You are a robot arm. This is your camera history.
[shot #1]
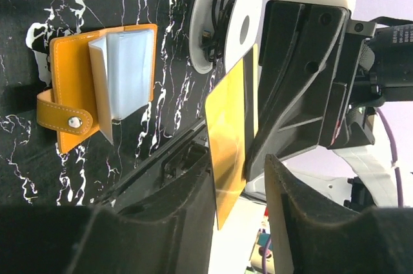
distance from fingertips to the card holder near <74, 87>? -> around 17cm
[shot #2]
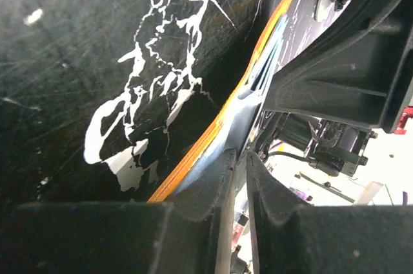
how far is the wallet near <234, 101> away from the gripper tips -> around 4cm
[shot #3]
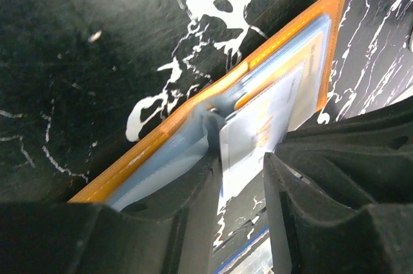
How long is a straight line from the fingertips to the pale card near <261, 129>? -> around 2cm
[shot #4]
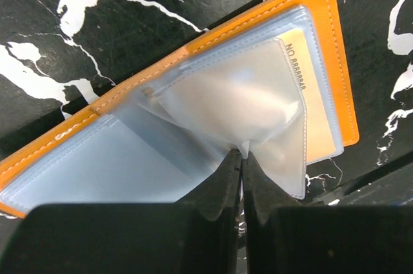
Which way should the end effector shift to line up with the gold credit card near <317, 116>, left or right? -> right
